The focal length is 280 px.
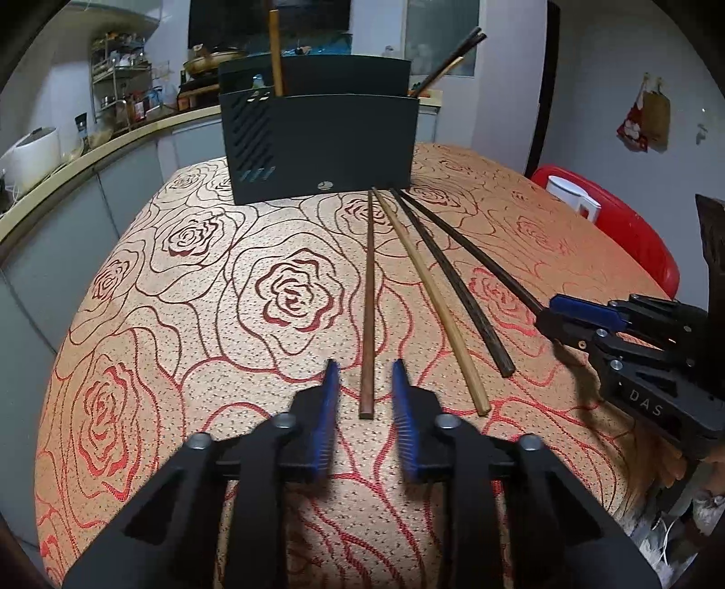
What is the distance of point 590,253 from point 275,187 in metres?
0.374

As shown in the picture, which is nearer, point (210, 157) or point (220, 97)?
point (220, 97)

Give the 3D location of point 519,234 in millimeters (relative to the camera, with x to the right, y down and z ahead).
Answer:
(166, -70, 256)

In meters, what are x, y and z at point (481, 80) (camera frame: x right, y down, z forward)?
(0.415, -0.762, 0.676)

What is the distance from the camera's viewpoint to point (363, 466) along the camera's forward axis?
10.0 cm

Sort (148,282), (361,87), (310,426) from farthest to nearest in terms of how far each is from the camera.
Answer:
(361,87) → (148,282) → (310,426)

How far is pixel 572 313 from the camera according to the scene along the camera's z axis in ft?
0.441

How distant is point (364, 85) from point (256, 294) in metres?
0.263

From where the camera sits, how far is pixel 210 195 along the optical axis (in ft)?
0.988

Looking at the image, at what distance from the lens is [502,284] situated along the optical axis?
191mm

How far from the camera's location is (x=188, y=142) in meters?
0.825

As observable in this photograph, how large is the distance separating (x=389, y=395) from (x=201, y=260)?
177 millimetres

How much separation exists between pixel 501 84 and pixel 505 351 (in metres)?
1.062

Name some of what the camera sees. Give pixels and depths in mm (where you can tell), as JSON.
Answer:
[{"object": "white mug", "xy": [573, 197], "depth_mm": 560}, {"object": "rose-patterned tablecloth", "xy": [190, 295], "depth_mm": 169}, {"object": "pale bamboo chopstick", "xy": [426, 281], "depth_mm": 186}, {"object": "red stool", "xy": [635, 236]}, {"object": "dark utensil holder", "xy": [335, 150], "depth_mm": 263}, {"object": "dark grained chopstick", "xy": [453, 281], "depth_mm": 185}]

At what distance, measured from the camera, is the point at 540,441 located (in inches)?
2.57

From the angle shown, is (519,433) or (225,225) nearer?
(519,433)

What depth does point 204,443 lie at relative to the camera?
6.5cm

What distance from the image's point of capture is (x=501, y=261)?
0.213 m
